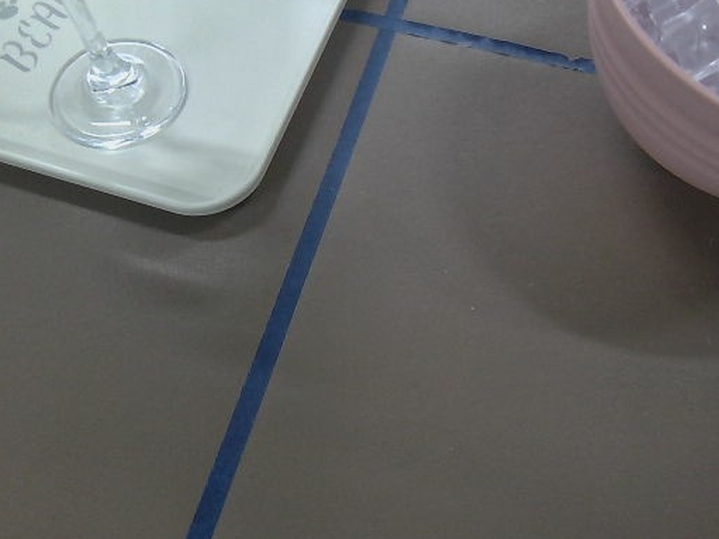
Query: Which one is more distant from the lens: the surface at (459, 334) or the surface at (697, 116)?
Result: surface at (459, 334)
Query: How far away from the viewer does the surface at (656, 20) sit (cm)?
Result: 26.3
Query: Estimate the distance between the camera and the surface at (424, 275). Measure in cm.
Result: 30.5
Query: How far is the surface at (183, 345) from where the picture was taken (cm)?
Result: 29.5
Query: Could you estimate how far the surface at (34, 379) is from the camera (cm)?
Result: 29.1
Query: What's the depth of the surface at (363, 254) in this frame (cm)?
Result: 31.1
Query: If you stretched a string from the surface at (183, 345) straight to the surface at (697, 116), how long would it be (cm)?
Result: 22.9
